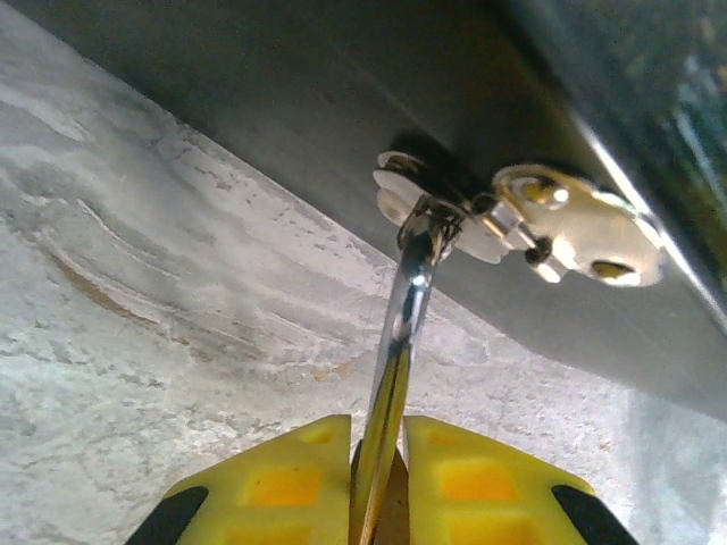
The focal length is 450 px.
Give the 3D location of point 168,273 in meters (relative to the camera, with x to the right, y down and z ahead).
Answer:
(-0.044, 0.000, 0.097)

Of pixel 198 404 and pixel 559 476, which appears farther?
pixel 198 404

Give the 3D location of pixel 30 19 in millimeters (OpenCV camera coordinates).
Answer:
(-60, -45, 78)

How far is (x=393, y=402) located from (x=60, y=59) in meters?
0.086

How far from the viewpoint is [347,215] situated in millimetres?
105

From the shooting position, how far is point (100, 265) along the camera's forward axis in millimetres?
90

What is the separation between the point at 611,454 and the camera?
21.0 centimetres

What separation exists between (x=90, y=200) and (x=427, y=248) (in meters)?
0.068

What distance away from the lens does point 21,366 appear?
0.280ft

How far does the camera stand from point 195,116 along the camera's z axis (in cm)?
8.8

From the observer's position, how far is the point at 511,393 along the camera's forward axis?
0.164 m

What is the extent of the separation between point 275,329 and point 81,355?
0.042 meters

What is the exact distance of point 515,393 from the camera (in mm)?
165

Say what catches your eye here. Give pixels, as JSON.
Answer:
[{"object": "hasp", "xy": [568, 227]}, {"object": "padlock", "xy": [398, 329]}]

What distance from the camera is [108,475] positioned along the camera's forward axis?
0.097m

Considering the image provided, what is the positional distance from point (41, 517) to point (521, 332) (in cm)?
13.1

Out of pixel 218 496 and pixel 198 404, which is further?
pixel 198 404
